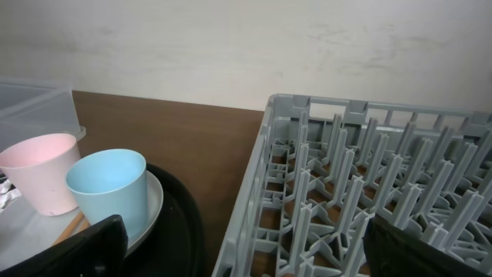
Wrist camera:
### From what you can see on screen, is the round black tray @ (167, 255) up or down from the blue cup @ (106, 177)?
down

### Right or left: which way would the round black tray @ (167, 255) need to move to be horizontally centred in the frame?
right

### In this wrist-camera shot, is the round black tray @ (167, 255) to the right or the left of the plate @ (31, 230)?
right

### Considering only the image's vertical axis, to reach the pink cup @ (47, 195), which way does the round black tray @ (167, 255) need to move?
up

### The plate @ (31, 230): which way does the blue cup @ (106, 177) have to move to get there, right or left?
left

